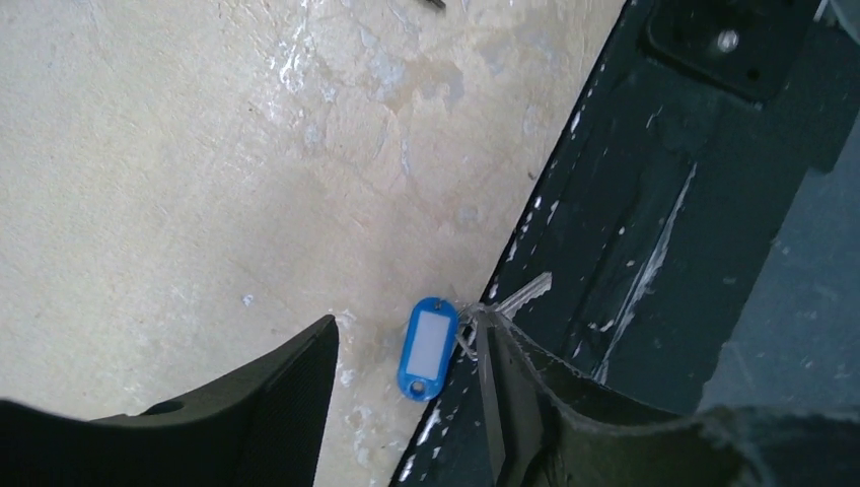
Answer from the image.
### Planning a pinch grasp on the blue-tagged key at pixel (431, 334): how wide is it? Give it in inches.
Around 0.8 inches.

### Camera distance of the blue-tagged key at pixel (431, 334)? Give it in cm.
Around 19.8 centimetres.

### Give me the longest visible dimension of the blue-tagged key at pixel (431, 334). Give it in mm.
Around 48 millimetres.

